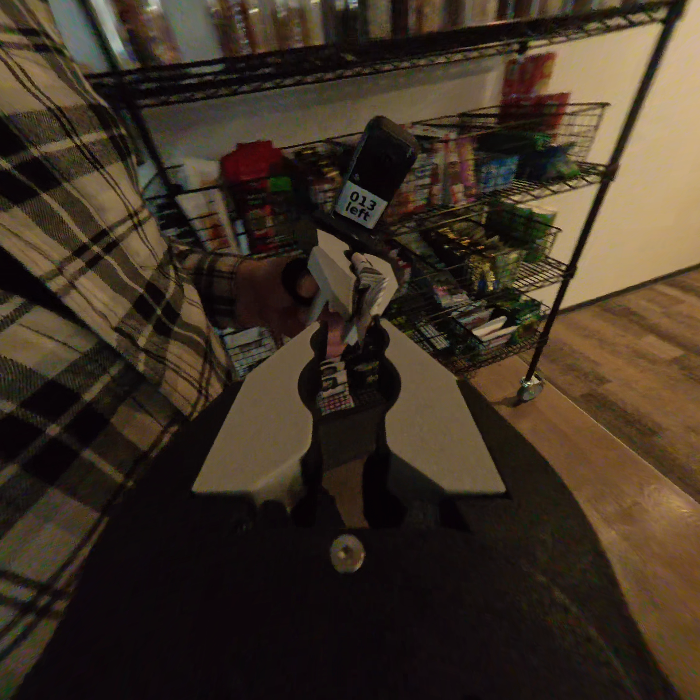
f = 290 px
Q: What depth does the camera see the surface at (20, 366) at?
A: 0.128 meters
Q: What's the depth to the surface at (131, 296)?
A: 0.195 meters
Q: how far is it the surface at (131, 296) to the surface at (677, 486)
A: 1.732 meters
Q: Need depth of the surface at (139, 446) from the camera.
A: 0.162 meters
